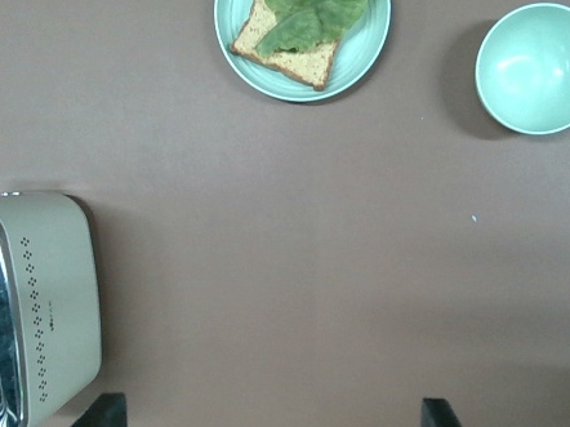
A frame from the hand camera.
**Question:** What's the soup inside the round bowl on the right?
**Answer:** There's no soup; the bowl is empty.

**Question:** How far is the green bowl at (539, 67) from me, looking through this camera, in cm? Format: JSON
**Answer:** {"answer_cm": 56}

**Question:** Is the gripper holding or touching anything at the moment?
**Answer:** No, the gripper's fingers are apart with nothing between them.

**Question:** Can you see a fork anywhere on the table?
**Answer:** No, there's no fork in view.

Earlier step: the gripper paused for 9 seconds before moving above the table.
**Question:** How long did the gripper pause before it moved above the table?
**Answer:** It paused for 9 seconds.

